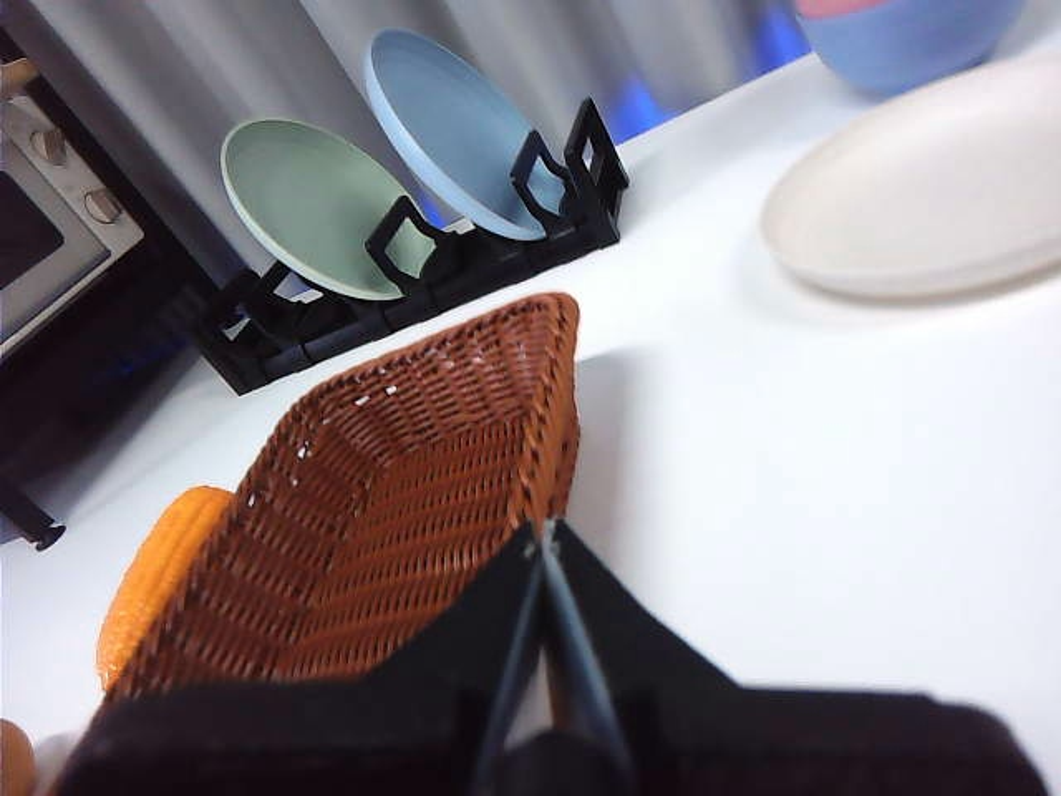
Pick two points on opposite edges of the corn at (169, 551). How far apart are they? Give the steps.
Physical size ~ 12.4 cm
Endpoints: (96, 670), (210, 486)
Size in the image = sqrt((210 - 96)**2 + (670 - 486)**2) = 216 px
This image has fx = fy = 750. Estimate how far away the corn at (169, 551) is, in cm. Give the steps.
Depth = focal length * physical size / size in the image = 750 * 12.4 / 216 = 43.1 cm
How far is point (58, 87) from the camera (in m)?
0.796
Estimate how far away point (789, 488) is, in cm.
30.7
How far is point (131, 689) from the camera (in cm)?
30.5
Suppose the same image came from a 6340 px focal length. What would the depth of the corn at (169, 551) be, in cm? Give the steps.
Depth = focal length * physical size / size in the image = 6340 * 12.4 / 216 = 364.0 cm
